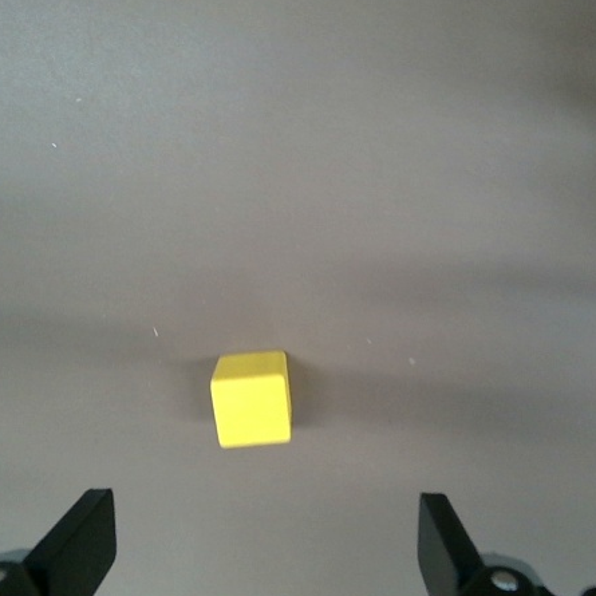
Query: Should the TCP slide left or right to align with the yellow block at (251, 391)?
Result: Left
Query: Determine if the end effector, advanced 10 cm along its pointing direction, would still be short of the yellow block at (251, 391). True or false?
Result: True
